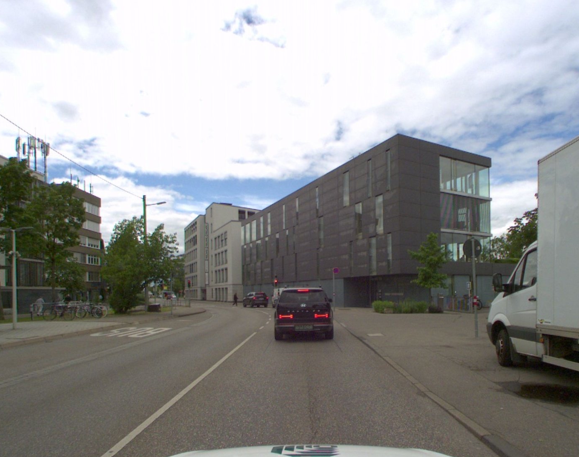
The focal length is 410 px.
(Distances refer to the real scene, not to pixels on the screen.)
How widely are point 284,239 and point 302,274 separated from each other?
669cm

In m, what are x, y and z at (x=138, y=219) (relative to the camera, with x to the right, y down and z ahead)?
(-11.01, -0.53, 30.36)

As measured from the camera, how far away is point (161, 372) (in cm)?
786

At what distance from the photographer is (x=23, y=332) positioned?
15.0m

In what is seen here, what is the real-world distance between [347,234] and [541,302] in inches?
1241

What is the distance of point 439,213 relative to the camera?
32867mm

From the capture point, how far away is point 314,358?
8.88 meters

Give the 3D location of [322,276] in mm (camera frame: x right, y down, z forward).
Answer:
(3466, 4900, 41194)

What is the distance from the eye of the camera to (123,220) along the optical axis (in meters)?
30.8

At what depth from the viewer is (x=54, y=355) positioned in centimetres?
1074

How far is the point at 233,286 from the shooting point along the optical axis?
72.3 meters

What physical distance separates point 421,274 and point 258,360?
20397 mm

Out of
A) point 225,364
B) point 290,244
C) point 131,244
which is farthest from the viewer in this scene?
point 290,244

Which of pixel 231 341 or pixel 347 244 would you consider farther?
pixel 347 244

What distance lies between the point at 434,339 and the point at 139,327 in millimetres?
14265

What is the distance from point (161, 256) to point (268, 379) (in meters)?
24.4

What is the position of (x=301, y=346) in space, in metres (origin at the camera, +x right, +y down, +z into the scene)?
(0.34, 3.23, 10.88)

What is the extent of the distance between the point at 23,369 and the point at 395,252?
26.1m

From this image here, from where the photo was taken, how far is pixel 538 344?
610 centimetres

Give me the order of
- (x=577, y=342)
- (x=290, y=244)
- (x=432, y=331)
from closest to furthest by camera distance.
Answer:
1. (x=577, y=342)
2. (x=432, y=331)
3. (x=290, y=244)

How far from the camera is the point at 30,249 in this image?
90.6ft

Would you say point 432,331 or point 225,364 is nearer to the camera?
point 225,364

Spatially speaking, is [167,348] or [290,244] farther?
[290,244]
